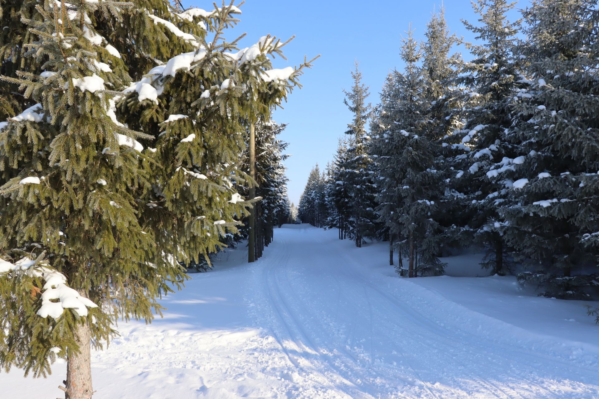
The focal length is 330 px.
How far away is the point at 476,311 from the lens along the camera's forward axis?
10.0 meters

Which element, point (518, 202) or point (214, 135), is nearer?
point (214, 135)

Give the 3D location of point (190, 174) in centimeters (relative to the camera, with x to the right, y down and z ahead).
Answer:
(-135, -31, 409)

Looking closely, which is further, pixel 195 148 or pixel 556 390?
pixel 556 390

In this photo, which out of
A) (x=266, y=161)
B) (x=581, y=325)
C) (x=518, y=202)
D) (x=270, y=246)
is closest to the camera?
(x=581, y=325)

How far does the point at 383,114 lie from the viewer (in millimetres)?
17312

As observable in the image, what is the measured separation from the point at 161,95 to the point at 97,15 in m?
1.54

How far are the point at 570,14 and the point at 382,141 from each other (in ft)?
27.0

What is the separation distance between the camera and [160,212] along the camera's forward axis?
4.41 meters

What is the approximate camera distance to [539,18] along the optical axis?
11.5 meters

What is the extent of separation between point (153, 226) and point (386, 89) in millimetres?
27568

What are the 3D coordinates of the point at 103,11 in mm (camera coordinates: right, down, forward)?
(-2528, -2419, 4223)

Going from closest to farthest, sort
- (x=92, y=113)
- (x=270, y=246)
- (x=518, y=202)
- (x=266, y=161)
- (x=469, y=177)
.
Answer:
(x=92, y=113)
(x=518, y=202)
(x=469, y=177)
(x=266, y=161)
(x=270, y=246)

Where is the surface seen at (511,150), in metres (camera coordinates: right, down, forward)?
(9.73, -2.24, 15.04)

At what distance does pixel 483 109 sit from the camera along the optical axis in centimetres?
1471

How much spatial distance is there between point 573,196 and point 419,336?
20.9 ft

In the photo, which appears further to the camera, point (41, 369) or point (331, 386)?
point (331, 386)

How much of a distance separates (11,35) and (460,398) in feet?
27.7

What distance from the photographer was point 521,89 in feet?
41.3

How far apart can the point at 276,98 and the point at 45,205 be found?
3007 mm

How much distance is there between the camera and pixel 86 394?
443 cm

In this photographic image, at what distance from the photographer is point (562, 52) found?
11461mm

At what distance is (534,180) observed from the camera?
1078 centimetres
